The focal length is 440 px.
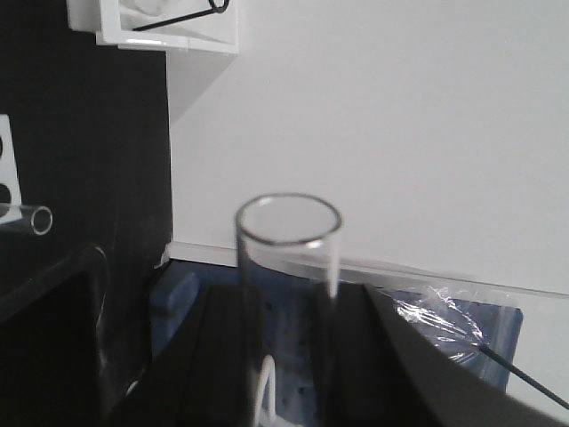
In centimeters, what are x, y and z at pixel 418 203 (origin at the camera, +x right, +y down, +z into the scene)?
(19.7, 0.5, 64.7)

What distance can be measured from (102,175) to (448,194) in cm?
46.5

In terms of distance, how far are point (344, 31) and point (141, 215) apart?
1.260 ft

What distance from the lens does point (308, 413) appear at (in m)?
0.696

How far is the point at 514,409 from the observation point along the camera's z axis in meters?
0.065

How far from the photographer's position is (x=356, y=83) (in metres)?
0.613

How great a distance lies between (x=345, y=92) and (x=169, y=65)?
260 millimetres

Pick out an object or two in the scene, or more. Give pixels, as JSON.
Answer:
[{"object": "rack", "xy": [4, 169]}]

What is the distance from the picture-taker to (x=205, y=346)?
0.297 feet

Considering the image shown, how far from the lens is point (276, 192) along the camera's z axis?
0.679 m

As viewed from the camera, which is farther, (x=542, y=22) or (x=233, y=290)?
(x=542, y=22)

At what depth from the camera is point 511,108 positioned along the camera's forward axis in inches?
23.23

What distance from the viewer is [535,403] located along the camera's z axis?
27.81 inches

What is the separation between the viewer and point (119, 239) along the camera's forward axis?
23.06 inches

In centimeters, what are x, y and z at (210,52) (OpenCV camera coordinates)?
(-10.4, -20.9, 62.6)

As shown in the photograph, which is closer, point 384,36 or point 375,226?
point 384,36

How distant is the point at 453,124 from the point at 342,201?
0.617 feet

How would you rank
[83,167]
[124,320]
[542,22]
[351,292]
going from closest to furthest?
[351,292]
[83,167]
[542,22]
[124,320]
